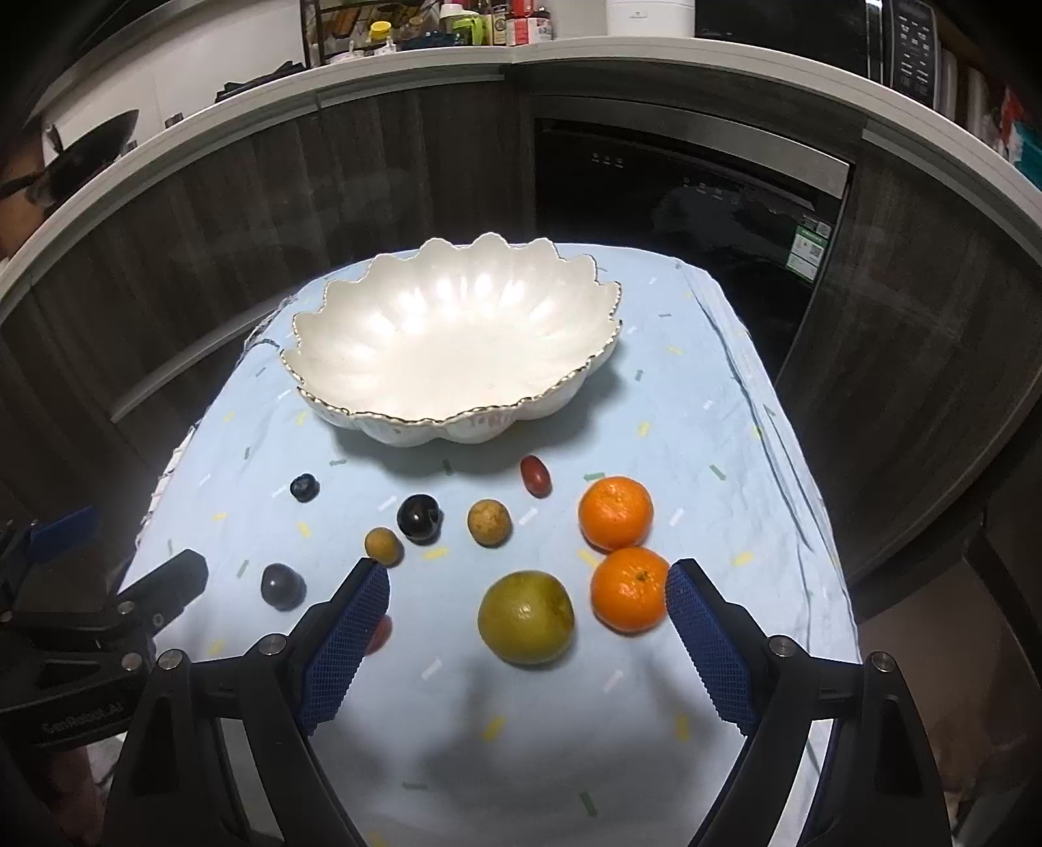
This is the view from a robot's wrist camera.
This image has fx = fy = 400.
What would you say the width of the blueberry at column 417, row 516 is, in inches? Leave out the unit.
1.1
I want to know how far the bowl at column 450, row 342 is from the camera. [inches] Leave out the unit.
14.4
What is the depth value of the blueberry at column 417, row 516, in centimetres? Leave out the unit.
23.3
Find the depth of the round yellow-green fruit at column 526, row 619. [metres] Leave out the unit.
0.172
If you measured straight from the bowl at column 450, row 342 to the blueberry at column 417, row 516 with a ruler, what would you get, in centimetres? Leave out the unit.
19.4
